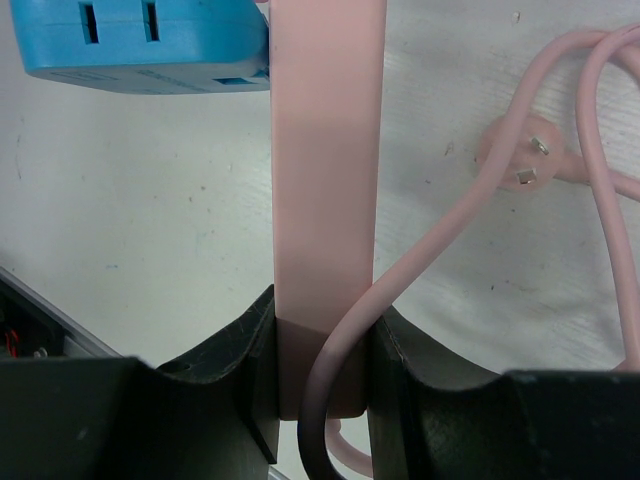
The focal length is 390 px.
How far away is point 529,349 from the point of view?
207 mm

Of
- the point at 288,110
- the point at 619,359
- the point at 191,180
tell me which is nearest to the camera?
the point at 288,110

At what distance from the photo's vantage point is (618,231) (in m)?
0.177

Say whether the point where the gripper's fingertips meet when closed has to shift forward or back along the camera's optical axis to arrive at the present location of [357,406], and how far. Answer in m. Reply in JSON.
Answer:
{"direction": "back", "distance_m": 0.032}

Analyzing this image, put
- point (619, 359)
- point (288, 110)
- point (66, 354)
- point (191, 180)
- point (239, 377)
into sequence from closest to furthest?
point (239, 377) < point (288, 110) < point (619, 359) < point (191, 180) < point (66, 354)

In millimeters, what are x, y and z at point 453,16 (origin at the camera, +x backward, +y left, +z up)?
(-191, -62, 113)

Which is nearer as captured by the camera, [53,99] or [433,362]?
[433,362]

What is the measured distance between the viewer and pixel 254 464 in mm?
88

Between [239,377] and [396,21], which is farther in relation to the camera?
[396,21]

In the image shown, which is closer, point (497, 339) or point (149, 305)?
point (497, 339)

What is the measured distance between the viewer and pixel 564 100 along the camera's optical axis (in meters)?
0.179

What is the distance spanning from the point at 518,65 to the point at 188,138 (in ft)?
0.693

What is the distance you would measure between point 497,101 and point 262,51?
141 millimetres

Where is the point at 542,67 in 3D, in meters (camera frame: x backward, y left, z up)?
(-0.179, -0.099, 0.082)

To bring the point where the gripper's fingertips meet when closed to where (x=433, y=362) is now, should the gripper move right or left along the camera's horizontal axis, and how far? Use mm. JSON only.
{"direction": "right", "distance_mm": 23}

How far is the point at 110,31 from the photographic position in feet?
0.268

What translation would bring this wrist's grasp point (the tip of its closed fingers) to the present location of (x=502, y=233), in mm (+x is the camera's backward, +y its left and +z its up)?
(-52, -91, 24)

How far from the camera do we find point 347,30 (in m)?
0.092

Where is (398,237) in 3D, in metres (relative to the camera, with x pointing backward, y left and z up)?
(-0.226, -0.040, 0.005)

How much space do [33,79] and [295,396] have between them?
0.382 m

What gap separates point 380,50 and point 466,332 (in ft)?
0.560

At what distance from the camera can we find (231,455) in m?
0.068

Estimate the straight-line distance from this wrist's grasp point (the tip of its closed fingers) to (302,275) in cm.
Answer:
4.4

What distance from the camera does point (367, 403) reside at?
0.119 meters

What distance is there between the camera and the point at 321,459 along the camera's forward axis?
106 millimetres

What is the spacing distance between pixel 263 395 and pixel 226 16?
0.086m
